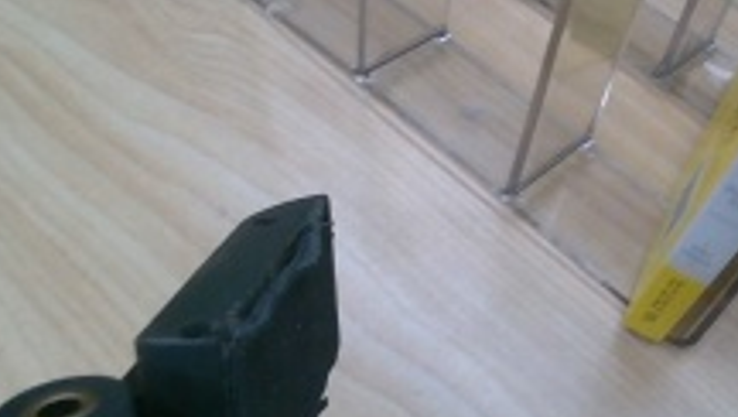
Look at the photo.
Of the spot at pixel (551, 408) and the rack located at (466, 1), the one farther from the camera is the rack located at (466, 1).
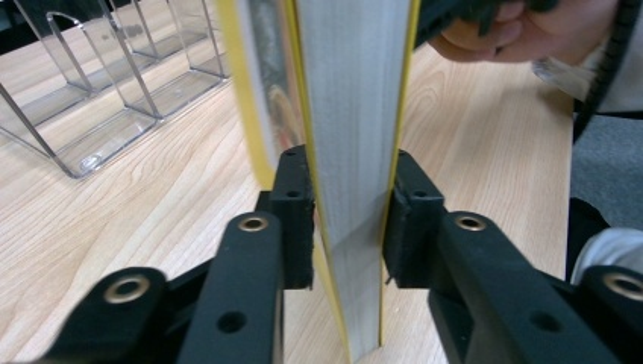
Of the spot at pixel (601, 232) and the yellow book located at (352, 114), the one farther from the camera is the spot at pixel (601, 232).
